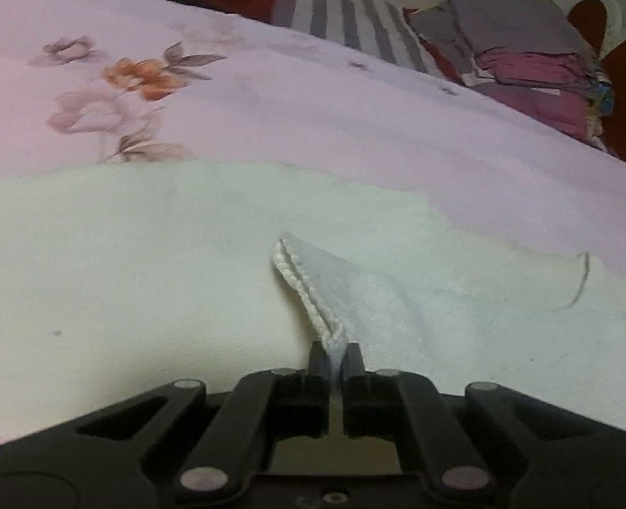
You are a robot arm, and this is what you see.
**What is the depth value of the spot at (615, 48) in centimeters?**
The depth at the spot at (615, 48) is 125.2 centimetres.

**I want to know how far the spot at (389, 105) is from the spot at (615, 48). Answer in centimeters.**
A straight line from the spot at (389, 105) to the spot at (615, 48) would be 155.5 centimetres long.

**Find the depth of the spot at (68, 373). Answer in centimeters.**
Looking through the camera, the spot at (68, 373) is about 14.0 centimetres away.

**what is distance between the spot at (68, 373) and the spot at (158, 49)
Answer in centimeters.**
The estimated distance from the spot at (158, 49) to the spot at (68, 373) is 24.5 centimetres.

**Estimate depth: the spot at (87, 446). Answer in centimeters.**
The camera sees the spot at (87, 446) at a depth of 6.5 centimetres.

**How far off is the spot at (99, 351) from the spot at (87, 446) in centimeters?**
The distance separating the spot at (87, 446) and the spot at (99, 351) is roughly 9.4 centimetres.

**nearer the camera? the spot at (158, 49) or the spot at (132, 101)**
Comparing the spot at (158, 49) with the spot at (132, 101), the nearer to the camera is the spot at (132, 101).

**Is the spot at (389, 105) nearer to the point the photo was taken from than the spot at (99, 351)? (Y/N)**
N

